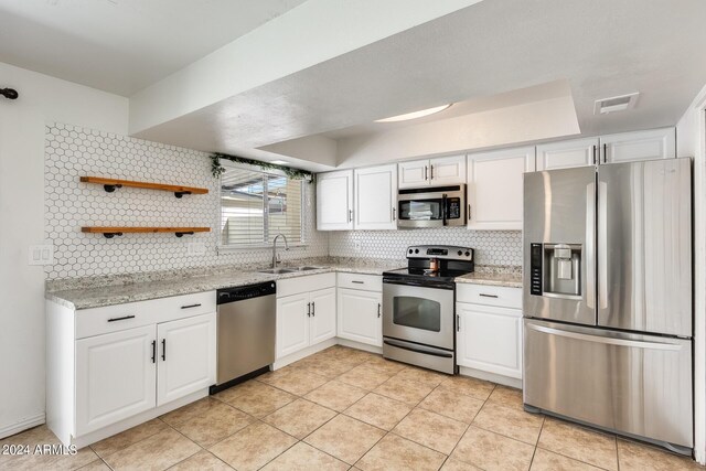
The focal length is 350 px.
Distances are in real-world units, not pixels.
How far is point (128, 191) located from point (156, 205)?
0.80 ft

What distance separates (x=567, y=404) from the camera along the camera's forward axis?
245 centimetres

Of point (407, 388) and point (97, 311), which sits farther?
point (407, 388)

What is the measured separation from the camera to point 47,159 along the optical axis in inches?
97.7

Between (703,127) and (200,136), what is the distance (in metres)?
3.39

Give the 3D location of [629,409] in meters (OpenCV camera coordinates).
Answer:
(1.77, 1.12, 2.24)

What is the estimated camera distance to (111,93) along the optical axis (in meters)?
2.76

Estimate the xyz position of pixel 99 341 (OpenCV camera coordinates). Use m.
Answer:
(-1.58, 0.66, 2.18)

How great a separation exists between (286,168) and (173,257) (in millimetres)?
1677

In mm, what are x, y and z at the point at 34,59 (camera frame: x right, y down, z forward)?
(-2025, -1123, 2225)

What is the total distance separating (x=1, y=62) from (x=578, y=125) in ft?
13.2

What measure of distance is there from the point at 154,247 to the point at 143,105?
46.0 inches

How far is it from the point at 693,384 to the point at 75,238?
13.9 ft

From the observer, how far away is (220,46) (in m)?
2.08

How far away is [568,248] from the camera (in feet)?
8.05

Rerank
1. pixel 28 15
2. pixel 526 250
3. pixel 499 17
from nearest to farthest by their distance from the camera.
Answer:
pixel 499 17 → pixel 28 15 → pixel 526 250

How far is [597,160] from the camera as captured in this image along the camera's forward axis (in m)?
2.86

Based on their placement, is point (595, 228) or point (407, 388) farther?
point (407, 388)

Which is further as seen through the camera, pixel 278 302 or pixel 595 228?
pixel 278 302

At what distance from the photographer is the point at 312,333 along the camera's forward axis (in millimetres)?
3760

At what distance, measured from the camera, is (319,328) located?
384 centimetres

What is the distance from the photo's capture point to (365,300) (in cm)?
385

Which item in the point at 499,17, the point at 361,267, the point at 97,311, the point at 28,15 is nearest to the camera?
the point at 499,17
